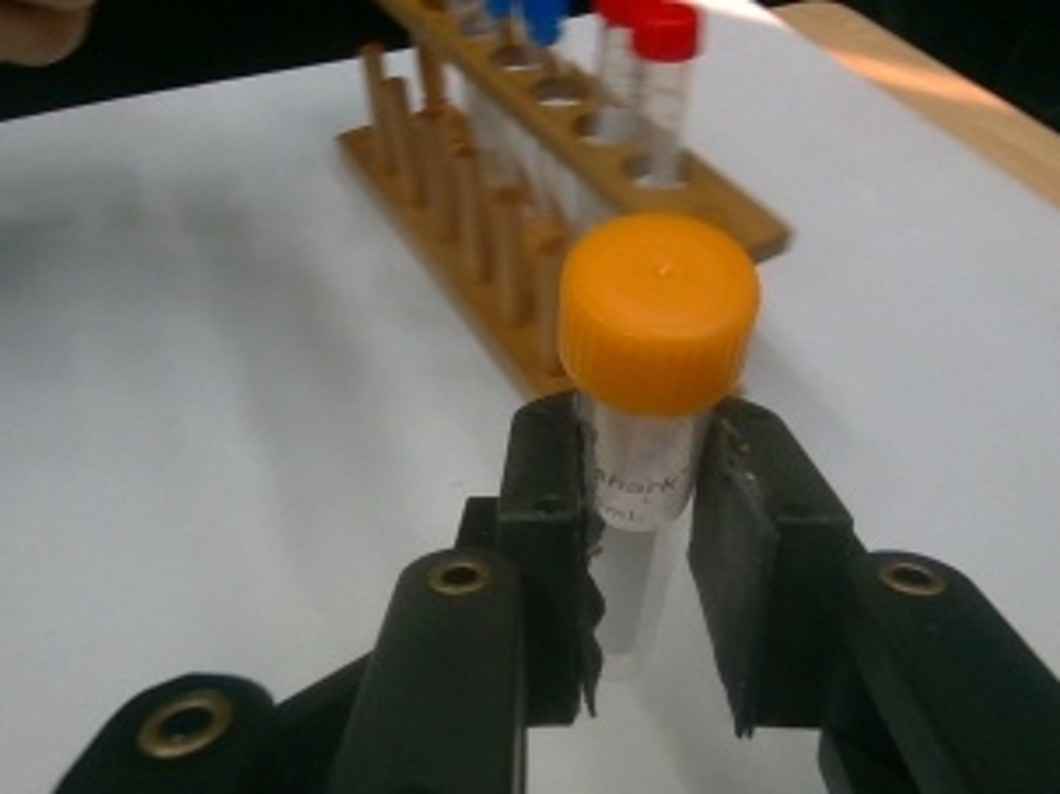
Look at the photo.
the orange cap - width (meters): 0.016
